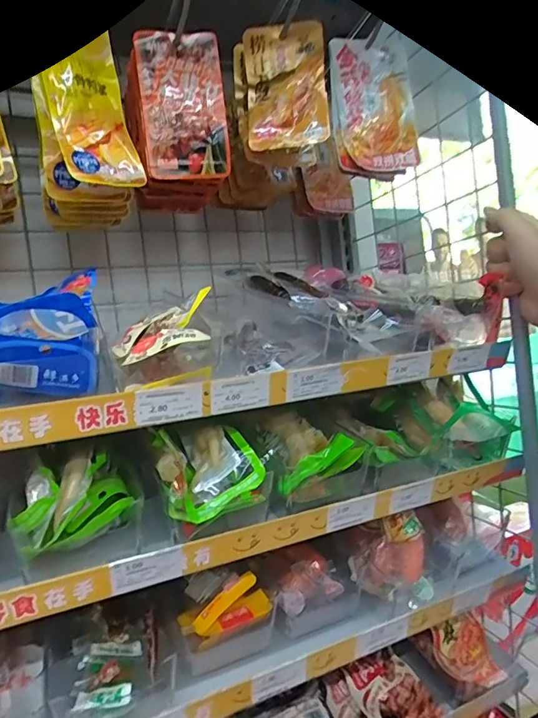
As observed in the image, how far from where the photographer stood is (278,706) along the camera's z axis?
1.549 feet

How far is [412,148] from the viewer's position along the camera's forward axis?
0.58m

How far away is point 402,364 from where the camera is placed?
1.496 feet

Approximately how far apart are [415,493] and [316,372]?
0.546 feet

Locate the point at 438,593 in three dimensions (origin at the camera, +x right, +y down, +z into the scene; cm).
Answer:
(18.1, 25.0, 49.5)

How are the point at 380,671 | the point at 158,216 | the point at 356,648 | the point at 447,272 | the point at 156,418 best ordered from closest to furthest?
the point at 156,418 < the point at 356,648 < the point at 380,671 < the point at 158,216 < the point at 447,272

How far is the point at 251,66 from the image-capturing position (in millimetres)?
534

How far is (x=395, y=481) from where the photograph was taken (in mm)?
459

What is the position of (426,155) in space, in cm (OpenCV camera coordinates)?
(20.0, -25.9, 59.0)

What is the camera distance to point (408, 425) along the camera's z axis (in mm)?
550

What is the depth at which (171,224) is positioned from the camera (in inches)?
27.95

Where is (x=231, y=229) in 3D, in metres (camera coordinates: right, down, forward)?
(-0.061, -0.210, 0.751)

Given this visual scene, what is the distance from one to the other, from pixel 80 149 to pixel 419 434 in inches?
18.31

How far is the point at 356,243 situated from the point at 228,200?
0.790ft

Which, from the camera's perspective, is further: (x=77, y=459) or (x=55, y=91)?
(x=55, y=91)

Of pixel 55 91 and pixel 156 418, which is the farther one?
pixel 55 91

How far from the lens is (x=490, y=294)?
1.697 feet

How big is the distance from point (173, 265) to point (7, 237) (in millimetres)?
222

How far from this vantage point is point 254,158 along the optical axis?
529 mm

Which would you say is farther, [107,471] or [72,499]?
[107,471]

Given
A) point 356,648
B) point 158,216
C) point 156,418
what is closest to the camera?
point 156,418

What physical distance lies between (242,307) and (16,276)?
1.017 ft

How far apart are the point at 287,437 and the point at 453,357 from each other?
7.43 inches
